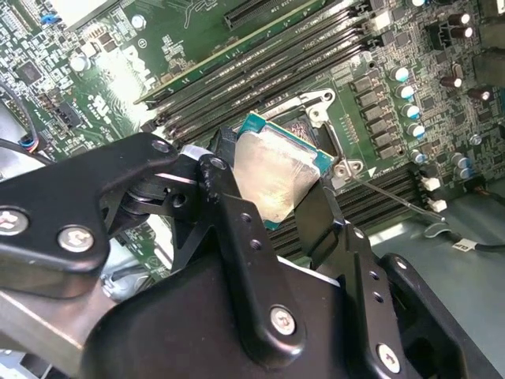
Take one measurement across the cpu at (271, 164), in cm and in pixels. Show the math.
Physical span ~ 4.4 cm
Opposite edges: (237, 133), (304, 195)
Span in pixels = sqrt((304 - 237)**2 + (195 - 133)**2) = 91 px
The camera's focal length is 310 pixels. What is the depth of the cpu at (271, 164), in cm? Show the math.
Distance from the camera = focal length * physical span / span in pixels = 310 * 4.4 / 91 = 15.0 cm
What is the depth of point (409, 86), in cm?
19.5
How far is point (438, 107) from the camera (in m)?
0.21
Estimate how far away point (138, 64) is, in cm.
19.4
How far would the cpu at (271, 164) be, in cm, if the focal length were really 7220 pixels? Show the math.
Distance from the camera = focal length * physical span / span in pixels = 7220 * 4.4 / 91 = 349.1 cm
